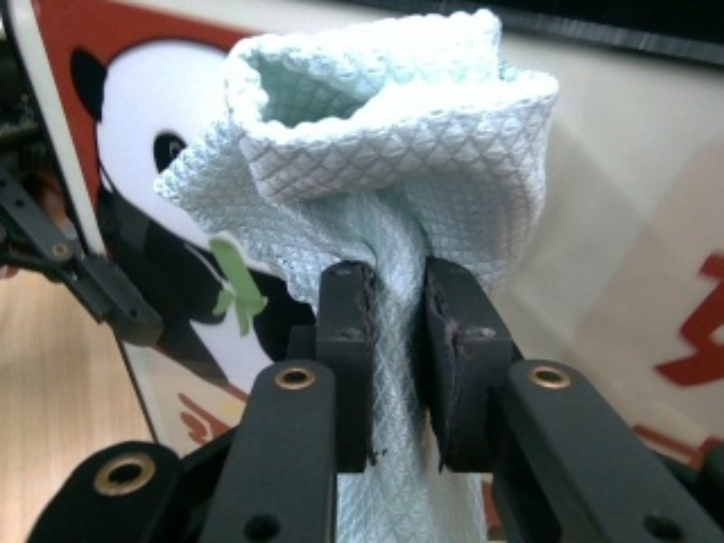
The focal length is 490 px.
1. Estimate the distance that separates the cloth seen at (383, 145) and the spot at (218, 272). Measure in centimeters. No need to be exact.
Around 10cm.
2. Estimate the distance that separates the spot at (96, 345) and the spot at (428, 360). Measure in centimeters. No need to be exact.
Around 38cm.
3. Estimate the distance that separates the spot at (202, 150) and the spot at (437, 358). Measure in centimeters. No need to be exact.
Around 6cm.
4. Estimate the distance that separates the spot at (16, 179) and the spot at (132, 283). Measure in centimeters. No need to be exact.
Around 7cm.
